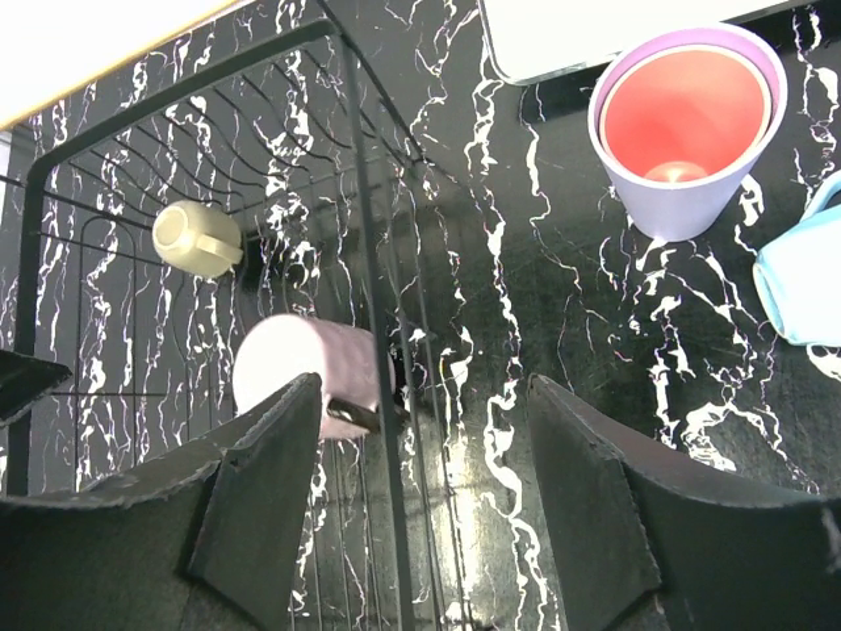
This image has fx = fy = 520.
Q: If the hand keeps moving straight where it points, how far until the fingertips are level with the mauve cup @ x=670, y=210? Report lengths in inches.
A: 5.9 in
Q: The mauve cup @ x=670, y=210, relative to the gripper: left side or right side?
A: right
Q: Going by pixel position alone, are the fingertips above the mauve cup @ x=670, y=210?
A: no
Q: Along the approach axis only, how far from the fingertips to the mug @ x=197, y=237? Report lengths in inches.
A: 10.4 in
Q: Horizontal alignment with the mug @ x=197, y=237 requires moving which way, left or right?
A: left
